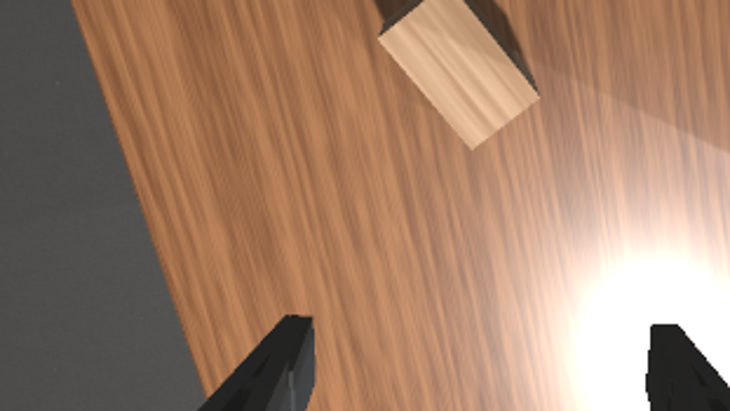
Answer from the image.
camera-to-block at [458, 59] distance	0.390 m
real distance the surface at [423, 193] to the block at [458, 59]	0.087 m
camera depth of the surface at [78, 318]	1.549 m
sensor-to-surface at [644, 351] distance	0.478 m
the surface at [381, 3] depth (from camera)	0.424 m
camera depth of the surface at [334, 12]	0.427 m
